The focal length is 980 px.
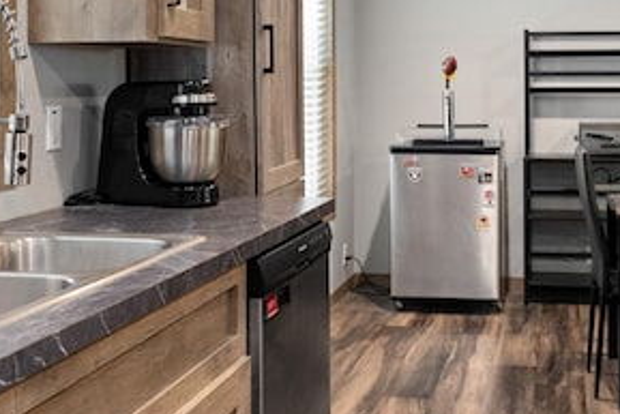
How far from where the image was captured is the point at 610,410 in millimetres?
3610

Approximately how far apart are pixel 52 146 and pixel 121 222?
0.38m

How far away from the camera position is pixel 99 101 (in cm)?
280

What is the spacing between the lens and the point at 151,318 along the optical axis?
63.7 inches

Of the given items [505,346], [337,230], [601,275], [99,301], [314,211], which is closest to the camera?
[99,301]

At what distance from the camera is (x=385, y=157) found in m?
6.07

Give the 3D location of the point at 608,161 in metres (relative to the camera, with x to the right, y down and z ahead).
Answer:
(1.69, -0.25, 5.39)

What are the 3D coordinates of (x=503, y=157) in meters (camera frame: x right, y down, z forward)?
(1.13, -0.29, 5.60)

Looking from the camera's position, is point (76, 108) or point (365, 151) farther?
point (365, 151)

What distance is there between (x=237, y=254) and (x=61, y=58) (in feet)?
3.16

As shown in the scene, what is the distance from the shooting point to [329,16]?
5435 mm

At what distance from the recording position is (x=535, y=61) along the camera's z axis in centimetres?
581

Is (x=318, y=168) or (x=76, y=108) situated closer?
(x=76, y=108)

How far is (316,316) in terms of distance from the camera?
8.24ft

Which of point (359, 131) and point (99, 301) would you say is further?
point (359, 131)

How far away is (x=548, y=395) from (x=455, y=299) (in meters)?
1.55

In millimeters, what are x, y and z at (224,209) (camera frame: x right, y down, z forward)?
(-217, 4, 2561)

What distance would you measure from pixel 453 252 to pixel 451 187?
13.8 inches

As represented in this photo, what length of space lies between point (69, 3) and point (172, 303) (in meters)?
1.04

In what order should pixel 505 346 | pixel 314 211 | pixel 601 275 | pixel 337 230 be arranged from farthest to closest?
pixel 337 230
pixel 505 346
pixel 601 275
pixel 314 211

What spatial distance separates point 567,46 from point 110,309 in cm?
483

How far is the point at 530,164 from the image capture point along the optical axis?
5.65 m

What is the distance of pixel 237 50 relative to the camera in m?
2.88
